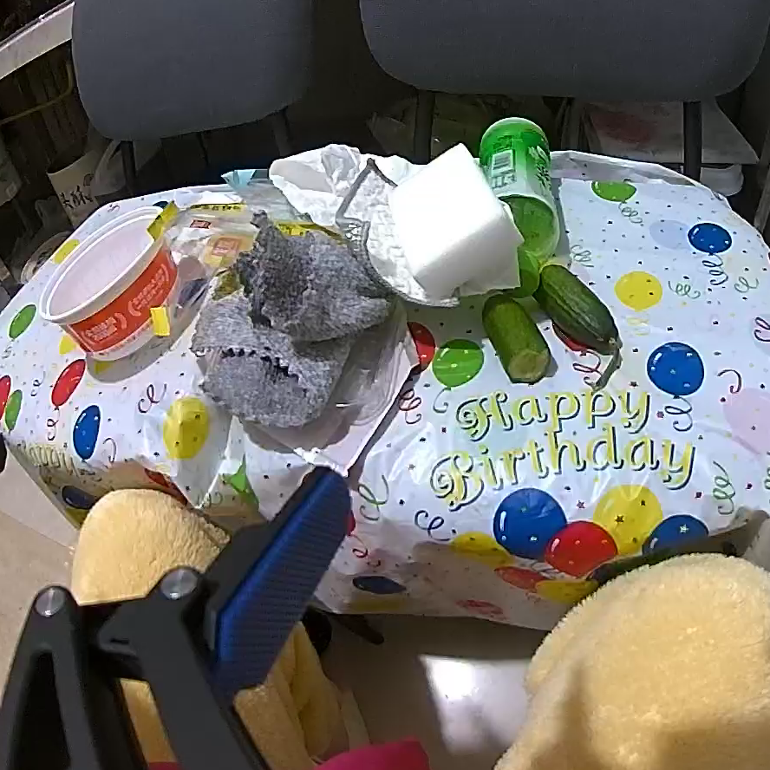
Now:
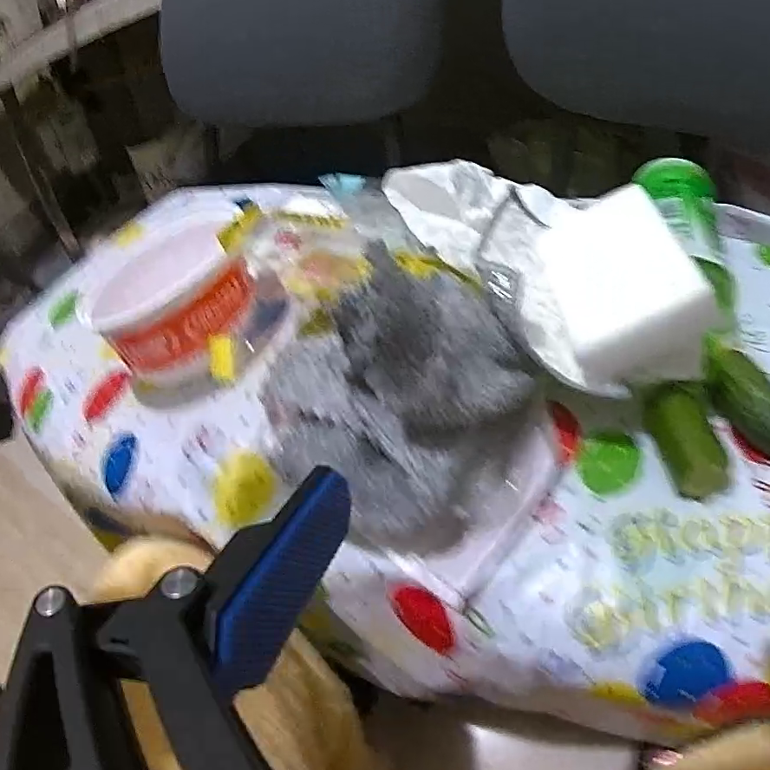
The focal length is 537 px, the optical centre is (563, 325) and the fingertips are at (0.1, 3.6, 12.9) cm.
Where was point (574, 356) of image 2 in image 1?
[415, 280]
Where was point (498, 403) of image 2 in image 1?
[358, 319]
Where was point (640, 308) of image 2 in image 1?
[456, 236]
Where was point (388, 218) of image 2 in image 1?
[276, 198]
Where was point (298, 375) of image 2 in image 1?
[218, 326]
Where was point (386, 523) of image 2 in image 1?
[288, 420]
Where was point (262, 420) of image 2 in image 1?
[195, 369]
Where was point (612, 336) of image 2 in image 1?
[439, 259]
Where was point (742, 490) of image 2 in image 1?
[564, 372]
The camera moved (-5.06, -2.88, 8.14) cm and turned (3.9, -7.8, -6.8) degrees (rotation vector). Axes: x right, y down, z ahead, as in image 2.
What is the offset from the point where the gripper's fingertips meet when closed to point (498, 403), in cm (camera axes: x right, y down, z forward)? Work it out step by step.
In image 1: (358, 319)
Lens distortion: small
Without the rotation = (358, 319) rotated by (-3.9, 7.8, 6.8) degrees = (438, 336)
Disparity in y = 336 - 403 = -67 px
Pixels from centre = 336 - 325 = 11 px
Depth = (focal length * move down - pixels from centre * move ahead) / disparity = (537 * (-2.88) - 11 * 8.14) / (-67) = (-1546.56 - 89.54) / (-67) = -1636.1 / (-67) = 24.4 cm
Right of the camera = (x - centre x) * depth / focal length = (498 - 563) * 24.4 / 537 = -3.0 cm
Down from the camera = (y - centre y) * depth / focal length = (403 - 325) * 24.4 / 537 = 3.5 cm
From the fingertips = (right, down, depth) - fingertips = (-3.0, 3.5, 24.4) - (0.1, 3.6, 12.9) = (-3.1, -0.1, 11.5) cm
Between the fingers? no
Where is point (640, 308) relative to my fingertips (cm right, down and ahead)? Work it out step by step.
In image 1: (456, 236)
Lens distortion: small
Without the rotation = (456, 236) rotated by (-3.9, 7.8, 6.8) degrees = (540, 267)
Disparity in x = 540 - 640 = -100 px
Pixels from centre = 540 - 563 = -23 px
Depth = (focal length * move right - pixels from centre * move ahead) / disparity = (537 * (-5.06) - (-23) * 8.14) / (-100) = (-2717.22 - (-187.22)) / (-100) = -2530 / (-100) = 25.3 cm
Right of the camera = (x - centre x) * depth / focal length = (640 - 563) * 25.3 / 537 = 3.6 cm
Down from the camera = (y - centre y) * depth / focal length = (308 - 325) * 25.3 / 537 = -0.8 cm
From the fingertips = (right, down, depth) - fingertips = (3.6, -0.8, 25.3) - (0.1, 3.6, 12.9) = (3.5, -4.4, 12.4) cm
Between the fingers? no
